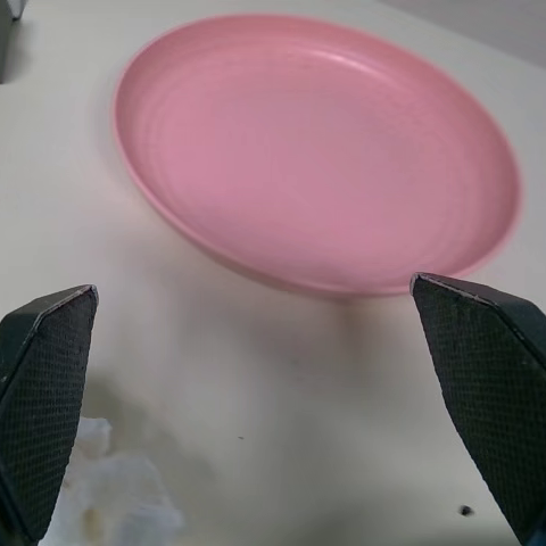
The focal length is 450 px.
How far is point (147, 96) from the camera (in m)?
0.22
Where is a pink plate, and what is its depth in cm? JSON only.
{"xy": [317, 149], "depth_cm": 23.7}
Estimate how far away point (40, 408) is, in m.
0.07
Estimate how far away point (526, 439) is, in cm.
6.7
